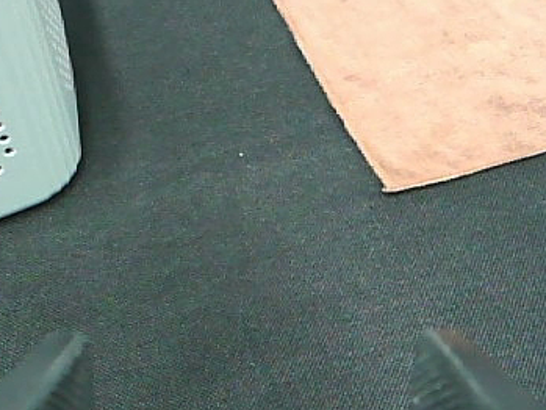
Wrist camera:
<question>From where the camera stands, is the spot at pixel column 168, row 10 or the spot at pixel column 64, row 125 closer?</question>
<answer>Of the spot at pixel column 168, row 10 and the spot at pixel column 64, row 125, the one in front from the camera's view is the spot at pixel column 64, row 125.</answer>
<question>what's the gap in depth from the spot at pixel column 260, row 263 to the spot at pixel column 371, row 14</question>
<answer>Taking the spot at pixel column 260, row 263 as the reference, the spot at pixel column 371, row 14 is farther away by 142 millimeters.</answer>
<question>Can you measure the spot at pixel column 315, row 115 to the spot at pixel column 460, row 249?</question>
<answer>A straight line from the spot at pixel column 315, row 115 to the spot at pixel column 460, row 249 would be 136 millimeters long.</answer>
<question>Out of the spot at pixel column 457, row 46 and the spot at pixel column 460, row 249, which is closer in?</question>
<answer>From the camera's viewpoint, the closer of the spot at pixel column 457, row 46 and the spot at pixel column 460, row 249 is the spot at pixel column 460, row 249.</answer>
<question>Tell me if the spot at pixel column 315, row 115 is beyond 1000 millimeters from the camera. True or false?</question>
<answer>False</answer>
